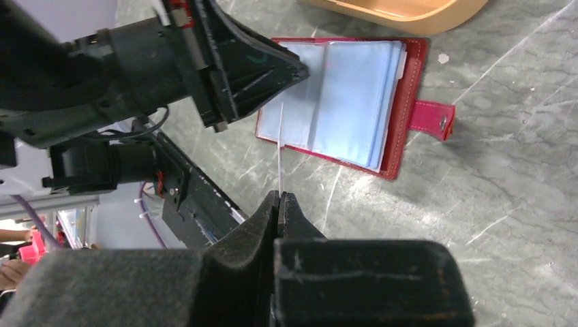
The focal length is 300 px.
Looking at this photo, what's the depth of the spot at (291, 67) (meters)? 0.247 m
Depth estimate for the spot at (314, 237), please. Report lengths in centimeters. 8.5 cm
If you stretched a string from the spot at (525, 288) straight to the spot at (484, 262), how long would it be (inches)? 0.9 in
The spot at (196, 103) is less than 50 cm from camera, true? yes
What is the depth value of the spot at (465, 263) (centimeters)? 20.0 cm
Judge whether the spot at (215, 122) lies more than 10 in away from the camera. no
